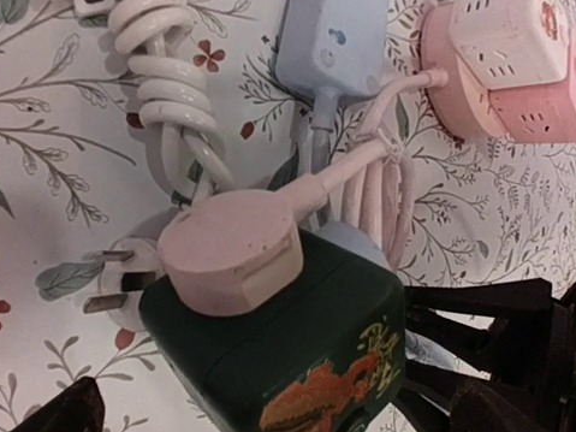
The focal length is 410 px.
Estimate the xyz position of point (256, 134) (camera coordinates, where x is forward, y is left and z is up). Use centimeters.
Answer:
(17.7, 1.4, 3.6)

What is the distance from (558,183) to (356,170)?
41.6 cm

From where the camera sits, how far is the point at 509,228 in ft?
1.105

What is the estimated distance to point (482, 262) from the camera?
0.310 m

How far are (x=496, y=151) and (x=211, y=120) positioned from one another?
0.269 meters

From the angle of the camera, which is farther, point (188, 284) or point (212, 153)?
point (212, 153)

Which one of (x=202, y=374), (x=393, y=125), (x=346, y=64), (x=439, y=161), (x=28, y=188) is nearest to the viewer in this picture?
(x=202, y=374)

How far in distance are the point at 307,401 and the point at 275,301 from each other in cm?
2.6

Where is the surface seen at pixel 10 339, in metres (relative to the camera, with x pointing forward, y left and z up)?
(0.123, 0.102, -0.047)

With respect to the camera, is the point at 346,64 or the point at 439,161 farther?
the point at 439,161

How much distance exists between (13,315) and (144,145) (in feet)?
0.270

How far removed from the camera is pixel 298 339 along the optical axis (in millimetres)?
92

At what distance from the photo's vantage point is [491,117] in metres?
0.238

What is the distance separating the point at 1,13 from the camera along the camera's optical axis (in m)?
0.110

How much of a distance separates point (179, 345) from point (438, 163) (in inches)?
8.60

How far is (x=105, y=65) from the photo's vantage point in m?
0.136

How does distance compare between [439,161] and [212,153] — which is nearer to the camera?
[212,153]

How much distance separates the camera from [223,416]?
85 mm

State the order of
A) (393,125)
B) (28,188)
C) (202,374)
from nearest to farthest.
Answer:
(202,374) → (28,188) → (393,125)

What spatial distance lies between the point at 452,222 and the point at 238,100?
0.596ft

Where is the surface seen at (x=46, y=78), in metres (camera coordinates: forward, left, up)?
(0.124, 0.087, 0.048)

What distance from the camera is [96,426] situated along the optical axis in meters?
0.090

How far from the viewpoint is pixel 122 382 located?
15.0 centimetres
